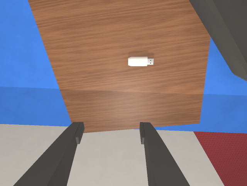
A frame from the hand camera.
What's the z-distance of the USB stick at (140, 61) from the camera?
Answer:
11.3 inches
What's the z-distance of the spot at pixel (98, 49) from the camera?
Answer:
11.3 inches
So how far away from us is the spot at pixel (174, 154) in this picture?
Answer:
28.3 inches
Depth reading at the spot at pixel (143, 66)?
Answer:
11.8 inches
